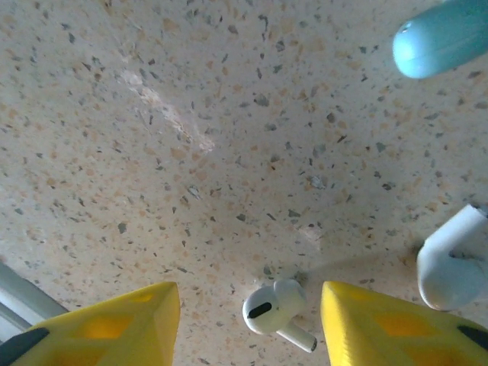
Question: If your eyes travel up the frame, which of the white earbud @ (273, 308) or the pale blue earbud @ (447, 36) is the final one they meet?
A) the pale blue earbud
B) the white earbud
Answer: A

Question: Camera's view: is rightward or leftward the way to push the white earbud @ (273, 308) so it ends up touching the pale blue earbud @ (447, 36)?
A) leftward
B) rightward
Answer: B

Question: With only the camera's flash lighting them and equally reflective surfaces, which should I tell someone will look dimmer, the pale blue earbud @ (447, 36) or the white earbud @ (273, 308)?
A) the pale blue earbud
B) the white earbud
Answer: B

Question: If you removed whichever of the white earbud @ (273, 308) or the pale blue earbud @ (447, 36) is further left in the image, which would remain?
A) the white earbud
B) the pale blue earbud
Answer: B

